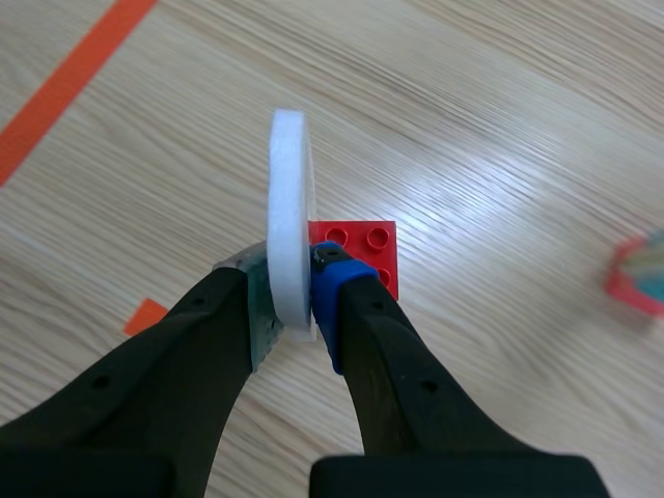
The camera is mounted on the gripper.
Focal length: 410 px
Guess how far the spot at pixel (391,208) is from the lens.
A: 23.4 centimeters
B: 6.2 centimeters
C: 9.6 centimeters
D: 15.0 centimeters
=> A
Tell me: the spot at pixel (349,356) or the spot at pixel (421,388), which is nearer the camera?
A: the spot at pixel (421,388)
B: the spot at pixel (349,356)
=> A
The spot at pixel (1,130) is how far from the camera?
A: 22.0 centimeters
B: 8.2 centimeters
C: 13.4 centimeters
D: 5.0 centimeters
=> A
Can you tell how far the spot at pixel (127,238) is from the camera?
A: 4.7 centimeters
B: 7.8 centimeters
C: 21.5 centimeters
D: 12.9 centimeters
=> C
